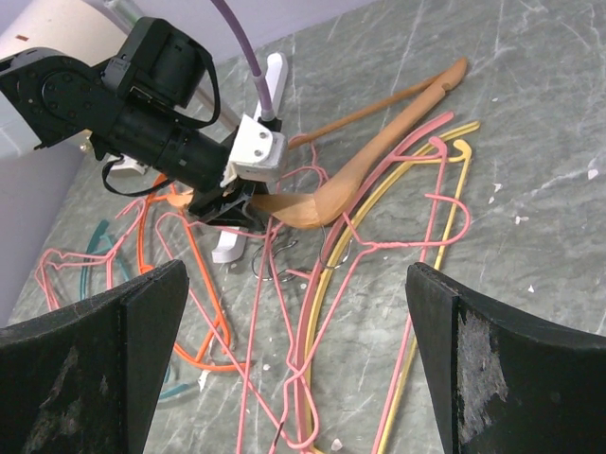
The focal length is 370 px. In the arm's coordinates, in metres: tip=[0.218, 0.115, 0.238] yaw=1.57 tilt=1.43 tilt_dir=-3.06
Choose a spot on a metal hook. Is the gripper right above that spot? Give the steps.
Metal hook: at (346, 257)
Spot straight below the gripper: (430, 361)
Error right in the picture ≈ -0.075 m
Error up in the picture ≈ 0.115 m
Picture right, in the arm's axes = (cos(yaw), sin(yaw)) = (cos(1.57), sin(1.57)) = (0.001, 1.000)
Picture up, in the arm's axes = (-sin(yaw), cos(yaw)) = (-1.000, 0.001)
Move = error right · picture right + error up · picture up = -0.075 · (0.001, 1.000) + 0.115 · (-1.000, 0.001) = (-0.115, -0.075) m
Goal = tip + move = (0.218, 0.115) + (-0.115, -0.075) = (0.103, 0.040) m
Length of the move = √((-0.115)² + (-0.075)²) = 0.137 m
Lined up (within 0.02 m)? 0.137 ≥ 0.02, so no
